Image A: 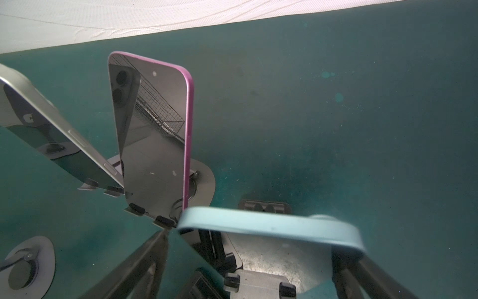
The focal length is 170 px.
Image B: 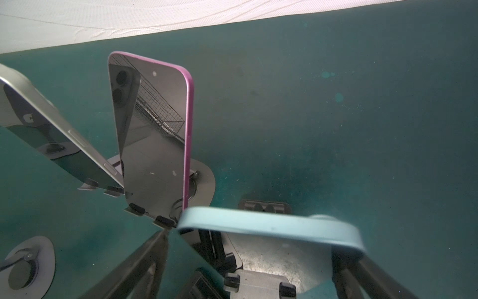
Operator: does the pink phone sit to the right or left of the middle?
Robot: left
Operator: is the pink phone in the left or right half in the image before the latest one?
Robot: left
